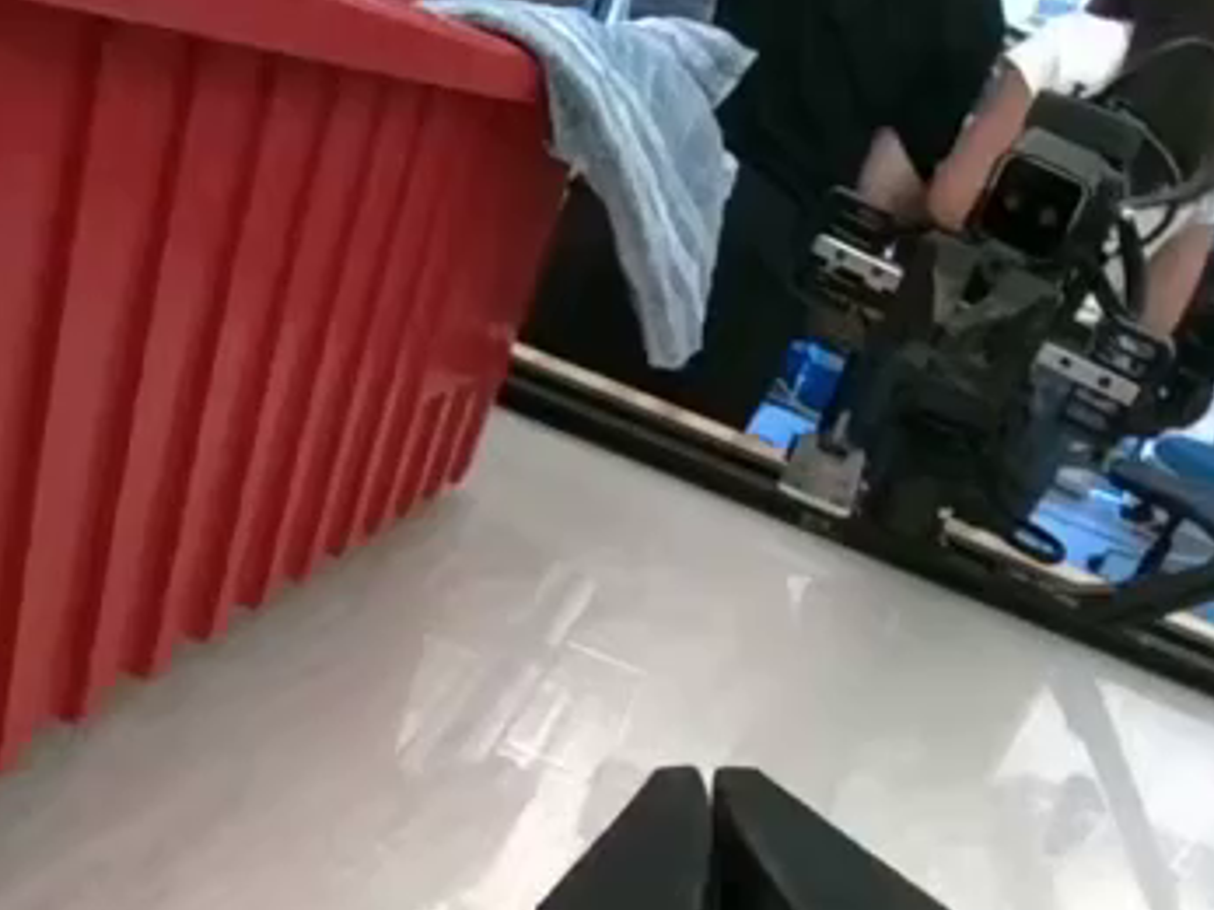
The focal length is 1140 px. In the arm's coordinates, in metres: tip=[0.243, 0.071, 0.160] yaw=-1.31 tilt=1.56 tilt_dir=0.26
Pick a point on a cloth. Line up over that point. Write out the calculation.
Cloth: pixel (641, 75)
Spot straight below the gripper: below the picture
Error right in the picture ≈ -0.029 m
Error up in the picture ≈ 0.404 m
Picture right, in the arm's axes = (cos(yaw), sin(yaw)) = (cos(-1.31), sin(-1.31)) = (0.258, -0.966)
Picture up, in the arm's axes = (-sin(yaw), cos(yaw)) = (0.966, 0.258)
Move = error right × picture right + error up × picture up = -0.029 × (0.258, -0.966) + 0.404 × (0.966, 0.258) = (0.383, 0.132) m
New position = tip + move = (0.243, 0.071) + (0.383, 0.132) = (0.626, 0.203) m
Distance to move = √(0.383² + 0.132²) = 0.405 m
Lined up before the move (within 0.02 m)? 0.405 ≥ 0.02, so no
